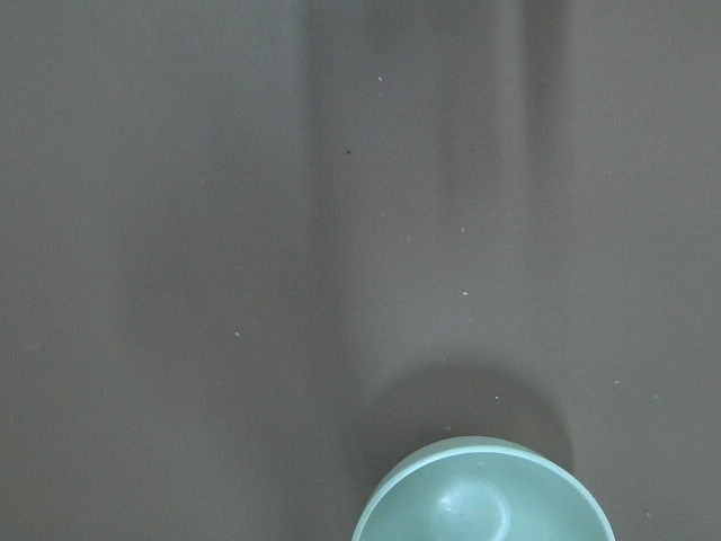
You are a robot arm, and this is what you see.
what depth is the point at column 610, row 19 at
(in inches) 11.0
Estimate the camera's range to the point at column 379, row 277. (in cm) 29.8
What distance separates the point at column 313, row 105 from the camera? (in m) 0.290
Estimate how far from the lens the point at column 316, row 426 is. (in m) 0.308
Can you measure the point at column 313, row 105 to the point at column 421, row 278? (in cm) 11.5
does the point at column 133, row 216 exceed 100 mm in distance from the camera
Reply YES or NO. YES
